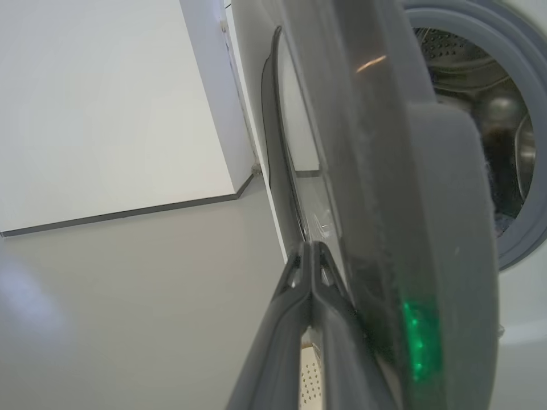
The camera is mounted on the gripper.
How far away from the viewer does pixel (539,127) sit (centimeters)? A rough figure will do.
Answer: about 19 cm
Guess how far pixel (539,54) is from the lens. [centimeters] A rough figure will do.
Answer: about 17 cm
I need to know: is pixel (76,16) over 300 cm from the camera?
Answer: no
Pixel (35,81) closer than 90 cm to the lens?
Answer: no
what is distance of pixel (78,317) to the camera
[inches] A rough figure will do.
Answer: about 36 in
